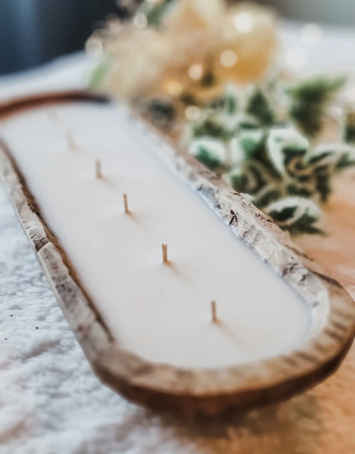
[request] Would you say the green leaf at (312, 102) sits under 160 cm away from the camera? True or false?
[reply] true
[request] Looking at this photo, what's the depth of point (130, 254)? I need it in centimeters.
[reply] 63.4 cm
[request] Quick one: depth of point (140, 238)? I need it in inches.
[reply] 25.6 in
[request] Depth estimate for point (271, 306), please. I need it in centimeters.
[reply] 58.1 cm
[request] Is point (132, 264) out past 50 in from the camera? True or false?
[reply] false
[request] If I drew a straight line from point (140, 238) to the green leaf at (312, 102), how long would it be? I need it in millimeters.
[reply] 277 mm
